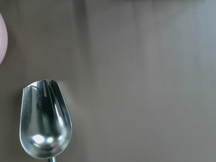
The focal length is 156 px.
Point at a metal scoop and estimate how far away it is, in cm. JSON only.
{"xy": [45, 120], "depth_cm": 30.0}
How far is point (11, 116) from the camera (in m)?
0.325
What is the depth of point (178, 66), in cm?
33.7
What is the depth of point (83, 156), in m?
0.333
